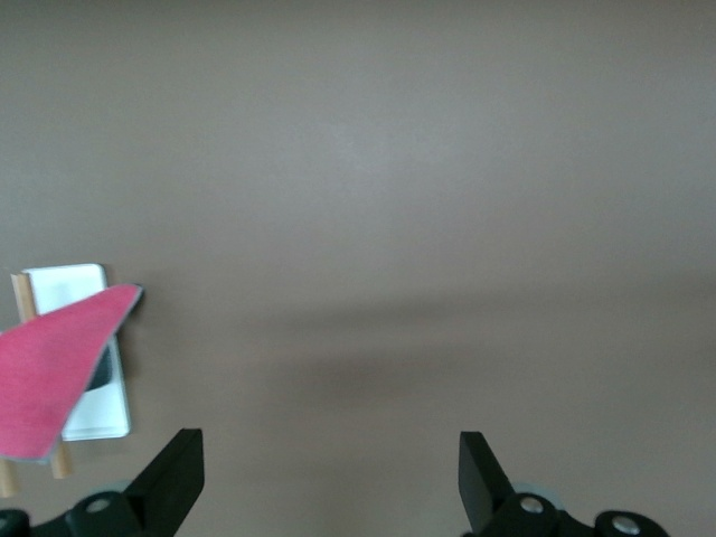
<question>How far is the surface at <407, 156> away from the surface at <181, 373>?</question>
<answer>About 41.3 centimeters</answer>
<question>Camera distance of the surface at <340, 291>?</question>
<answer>About 56.2 centimeters</answer>
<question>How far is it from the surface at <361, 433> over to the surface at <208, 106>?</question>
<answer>About 46.8 centimeters</answer>
